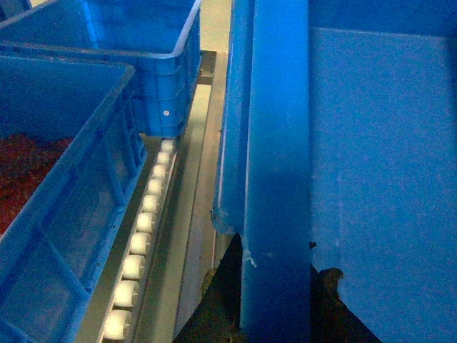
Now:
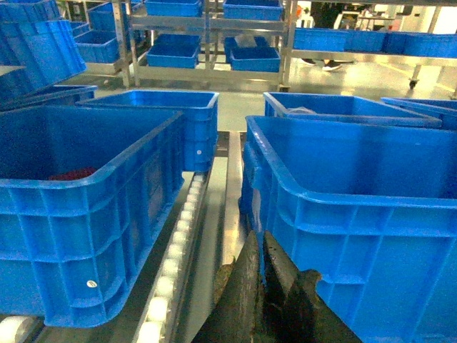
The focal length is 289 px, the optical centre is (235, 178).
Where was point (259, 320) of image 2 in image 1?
on the gripper
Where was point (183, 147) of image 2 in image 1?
[144, 108]
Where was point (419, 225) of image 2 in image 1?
out of view
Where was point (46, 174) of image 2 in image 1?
out of view
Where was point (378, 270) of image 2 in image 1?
out of view
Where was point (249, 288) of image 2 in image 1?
on the gripper
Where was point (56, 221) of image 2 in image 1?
out of view
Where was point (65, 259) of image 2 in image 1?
out of view
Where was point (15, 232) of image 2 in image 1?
out of view
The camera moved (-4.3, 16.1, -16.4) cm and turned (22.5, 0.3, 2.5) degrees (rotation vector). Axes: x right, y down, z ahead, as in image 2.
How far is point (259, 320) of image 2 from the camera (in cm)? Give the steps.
In image 1: it moves with the camera, so can't triangulate
Depth ≈ 7.1 cm
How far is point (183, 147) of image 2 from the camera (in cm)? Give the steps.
In image 1: (144, 108)
Lens distortion: small
Without the rotation = (144, 108) rotated by (-22.5, -0.3, -2.5) degrees = (143, 227)
Shift in y = 227 - 147 = 80 px
Pixels from centre = 227 - 178 = 49 px
Depth = (focal length × move down - pixels from centre × move ahead) / shift = (289 × 16.1 - 49 × (-16.4)) / 80 = (4652.9 - (-803.6)) / 80 = 5456.5 / 80 = 68.2 cm
